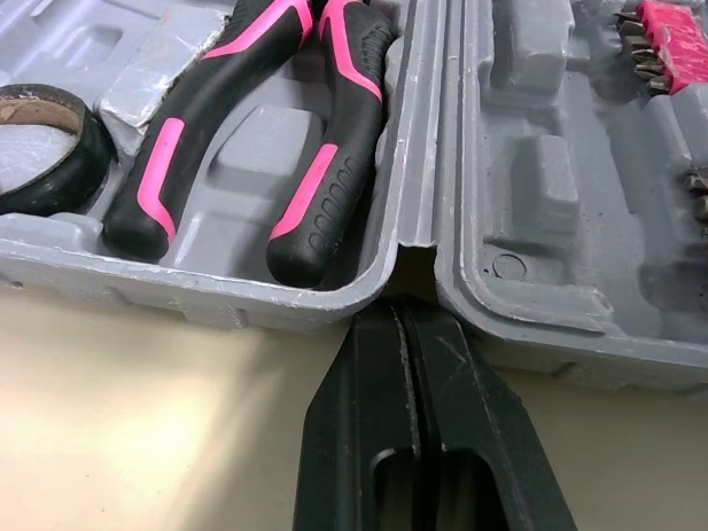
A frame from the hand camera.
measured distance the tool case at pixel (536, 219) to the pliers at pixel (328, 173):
0.048 m
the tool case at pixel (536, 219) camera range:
0.103 m
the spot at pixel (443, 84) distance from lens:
0.103 m
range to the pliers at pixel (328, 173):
0.093 m
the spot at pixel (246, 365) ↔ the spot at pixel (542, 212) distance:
0.073 m
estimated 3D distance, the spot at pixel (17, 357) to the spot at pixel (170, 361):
0.032 m
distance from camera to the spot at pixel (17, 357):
0.093 m
